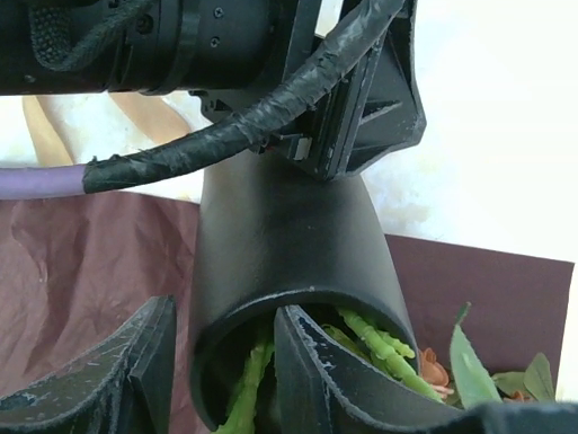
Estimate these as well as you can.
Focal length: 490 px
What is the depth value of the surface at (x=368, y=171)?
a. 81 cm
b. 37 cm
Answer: b.
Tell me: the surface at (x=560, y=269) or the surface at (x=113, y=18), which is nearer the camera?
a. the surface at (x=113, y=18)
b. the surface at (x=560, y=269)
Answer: a.
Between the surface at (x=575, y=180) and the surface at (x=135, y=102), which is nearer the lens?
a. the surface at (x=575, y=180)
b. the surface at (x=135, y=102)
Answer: b.
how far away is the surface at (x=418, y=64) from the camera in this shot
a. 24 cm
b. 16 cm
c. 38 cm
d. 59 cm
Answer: c.
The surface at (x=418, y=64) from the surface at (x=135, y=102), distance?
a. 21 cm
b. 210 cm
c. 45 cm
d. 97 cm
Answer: a.
